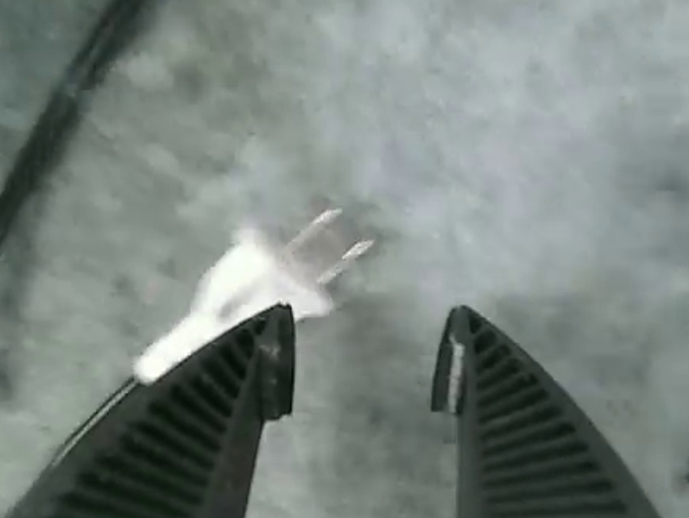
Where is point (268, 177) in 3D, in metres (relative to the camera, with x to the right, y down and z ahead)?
(-0.018, -0.020, 0.172)

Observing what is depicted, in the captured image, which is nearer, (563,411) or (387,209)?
(563,411)

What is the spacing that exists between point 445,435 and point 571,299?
4.6 centimetres

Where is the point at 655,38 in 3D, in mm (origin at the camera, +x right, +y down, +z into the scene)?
(78, -55, 175)

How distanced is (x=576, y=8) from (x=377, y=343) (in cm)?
9.7

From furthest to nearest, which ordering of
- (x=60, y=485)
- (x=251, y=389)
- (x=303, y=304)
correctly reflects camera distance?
(x=303, y=304) → (x=251, y=389) → (x=60, y=485)

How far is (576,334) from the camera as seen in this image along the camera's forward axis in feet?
0.588

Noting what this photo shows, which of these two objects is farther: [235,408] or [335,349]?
[335,349]

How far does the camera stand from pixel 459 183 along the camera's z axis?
175 mm

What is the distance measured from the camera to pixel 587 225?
0.177 meters

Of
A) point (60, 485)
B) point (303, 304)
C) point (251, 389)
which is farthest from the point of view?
point (303, 304)

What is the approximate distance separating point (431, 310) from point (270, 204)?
0.047 metres

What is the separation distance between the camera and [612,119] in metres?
0.176

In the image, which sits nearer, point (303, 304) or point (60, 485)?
point (60, 485)

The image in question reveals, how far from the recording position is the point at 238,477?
0.104 m

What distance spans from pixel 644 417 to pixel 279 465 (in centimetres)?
9.2

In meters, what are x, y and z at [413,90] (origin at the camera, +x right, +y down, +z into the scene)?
(0.017, -0.041, 0.173)

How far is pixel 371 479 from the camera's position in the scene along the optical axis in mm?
178

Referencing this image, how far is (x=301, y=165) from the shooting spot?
0.172 meters

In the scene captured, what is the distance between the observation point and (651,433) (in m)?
0.182

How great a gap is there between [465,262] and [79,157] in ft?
0.317

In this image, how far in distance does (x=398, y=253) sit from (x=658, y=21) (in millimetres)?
88

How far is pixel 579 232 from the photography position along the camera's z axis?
0.177 meters
